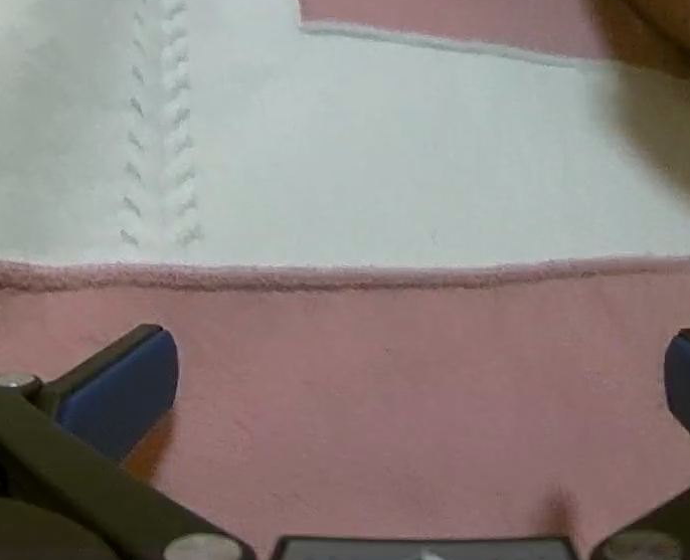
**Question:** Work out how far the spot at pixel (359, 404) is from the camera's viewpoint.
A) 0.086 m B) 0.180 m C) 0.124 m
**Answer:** B) 0.180 m

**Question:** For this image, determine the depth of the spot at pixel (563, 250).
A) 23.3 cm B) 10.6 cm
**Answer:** A) 23.3 cm

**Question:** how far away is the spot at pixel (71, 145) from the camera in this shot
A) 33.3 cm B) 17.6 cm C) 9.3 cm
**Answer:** B) 17.6 cm

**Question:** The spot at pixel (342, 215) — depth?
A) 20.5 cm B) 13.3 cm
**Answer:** A) 20.5 cm

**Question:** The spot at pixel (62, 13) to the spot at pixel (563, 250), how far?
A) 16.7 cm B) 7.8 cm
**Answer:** A) 16.7 cm

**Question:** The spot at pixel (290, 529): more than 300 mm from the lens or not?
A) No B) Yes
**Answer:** A) No

